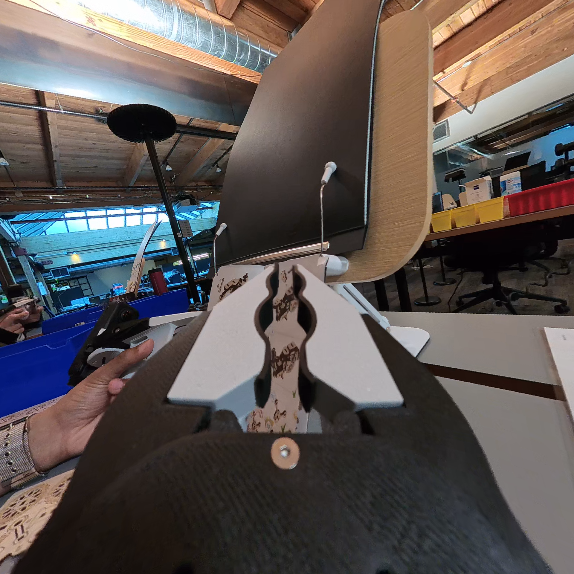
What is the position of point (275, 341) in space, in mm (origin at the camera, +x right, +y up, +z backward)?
(-10, -48, -214)

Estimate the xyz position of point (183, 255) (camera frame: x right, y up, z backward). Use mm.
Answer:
(-737, 221, -1707)

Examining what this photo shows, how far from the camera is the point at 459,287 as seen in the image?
273.2 centimetres

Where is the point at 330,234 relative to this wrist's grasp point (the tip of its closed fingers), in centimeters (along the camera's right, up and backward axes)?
(3.9, 3.2, -6.1)

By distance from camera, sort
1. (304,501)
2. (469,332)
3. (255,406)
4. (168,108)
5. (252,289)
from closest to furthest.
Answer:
(304,501) → (255,406) → (252,289) → (469,332) → (168,108)

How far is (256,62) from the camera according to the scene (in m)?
2.277

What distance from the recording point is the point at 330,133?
23.3cm

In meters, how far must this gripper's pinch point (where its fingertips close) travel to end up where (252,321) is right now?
0.070

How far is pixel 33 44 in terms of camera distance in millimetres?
1632

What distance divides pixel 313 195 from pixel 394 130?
82mm

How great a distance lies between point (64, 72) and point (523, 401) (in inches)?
114.86

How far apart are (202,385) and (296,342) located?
0.415ft

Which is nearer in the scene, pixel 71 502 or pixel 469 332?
pixel 71 502

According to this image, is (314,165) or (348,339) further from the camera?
(314,165)

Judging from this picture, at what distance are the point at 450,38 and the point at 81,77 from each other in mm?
5098

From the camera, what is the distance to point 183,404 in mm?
63

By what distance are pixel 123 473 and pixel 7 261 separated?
7320 millimetres

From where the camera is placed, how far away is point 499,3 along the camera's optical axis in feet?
10.985

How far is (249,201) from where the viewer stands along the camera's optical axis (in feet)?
1.100

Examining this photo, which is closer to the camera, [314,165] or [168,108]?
[314,165]

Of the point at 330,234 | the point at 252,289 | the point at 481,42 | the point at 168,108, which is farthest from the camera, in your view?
the point at 481,42

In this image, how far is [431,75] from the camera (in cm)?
17.9

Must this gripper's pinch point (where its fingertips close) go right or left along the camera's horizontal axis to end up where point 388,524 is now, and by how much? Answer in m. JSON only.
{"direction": "right", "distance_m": 0.017}

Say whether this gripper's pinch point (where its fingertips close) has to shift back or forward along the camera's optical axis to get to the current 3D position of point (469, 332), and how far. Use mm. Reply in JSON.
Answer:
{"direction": "forward", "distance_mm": 154}

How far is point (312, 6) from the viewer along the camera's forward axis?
8.890ft

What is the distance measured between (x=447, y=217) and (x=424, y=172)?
1.389 m

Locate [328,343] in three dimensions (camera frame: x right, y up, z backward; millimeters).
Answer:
(14, -19, -81)
